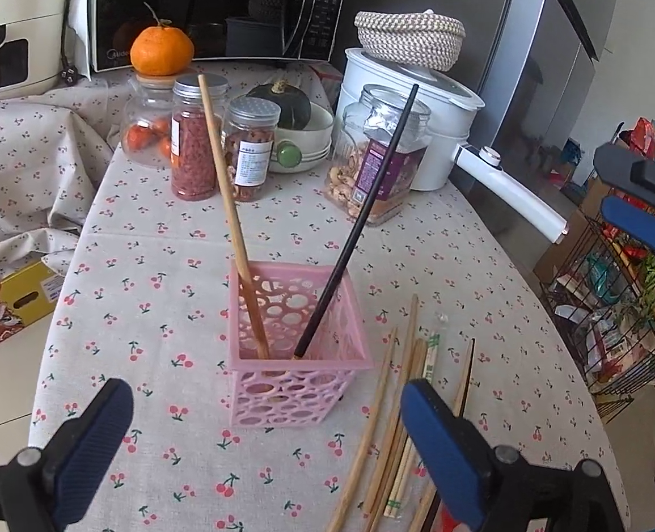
Next: the big nut jar at 404,172 or the white cooker at 446,145, which is closer to the camera? Format: JSON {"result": "big nut jar"}
Is the microwave at 212,0 nearer the camera than the cherry-print tablecloth at 178,476, or is it the reverse? Format: JSON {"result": "cherry-print tablecloth"}
The white cooker at 446,145 and the spot at pixel 79,264: distance? Answer in mm. Format: JSON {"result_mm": 502}
How far is the wooden chopstick at 228,204 from me, looking through this camera? Answer in mm. Format: JSON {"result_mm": 192}
240 millimeters: is the long handle at 507,198 farther than that from the camera? Format: JSON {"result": true}
the depth at the pink perforated basket at 298,380? Answer in mm. Format: JSON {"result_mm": 186}
Is the gap between the camera and the spot at pixel 79,264 smaller than 100 millimeters? Format: JSON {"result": false}
